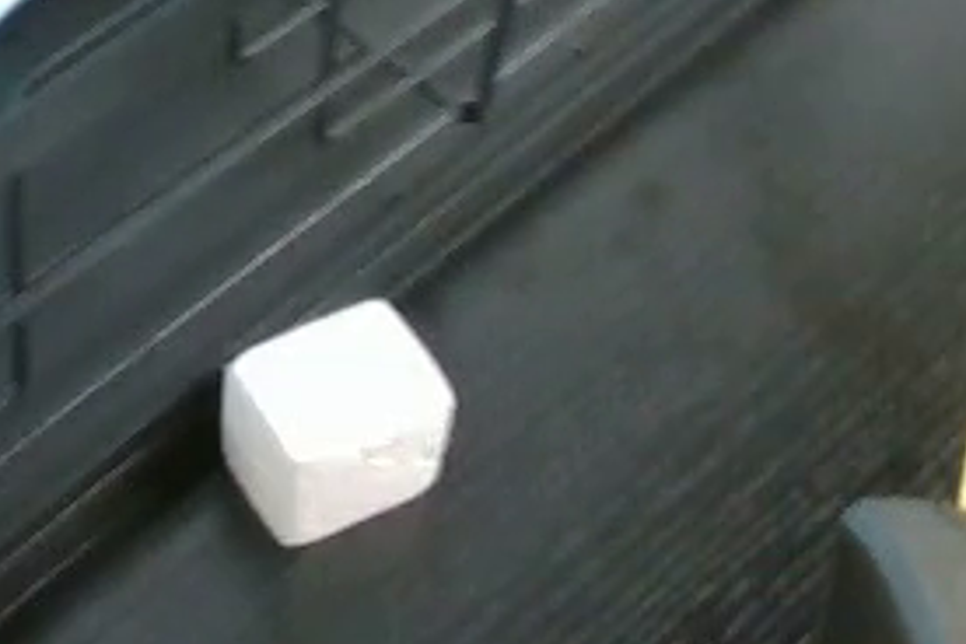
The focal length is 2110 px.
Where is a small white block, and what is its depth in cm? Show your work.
Pixel: (337, 421)
Edges: (230, 469), (444, 374)
Size in the image = sqrt((444 - 230)**2 + (469 - 374)**2) = 234 px
Actual size ~ 4.8 cm
Depth = focal length * actual size / size in the image = 2110 * 4.8 / 234 = 43.3 cm
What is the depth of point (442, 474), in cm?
43.4
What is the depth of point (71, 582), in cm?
41.8
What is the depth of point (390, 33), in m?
0.520
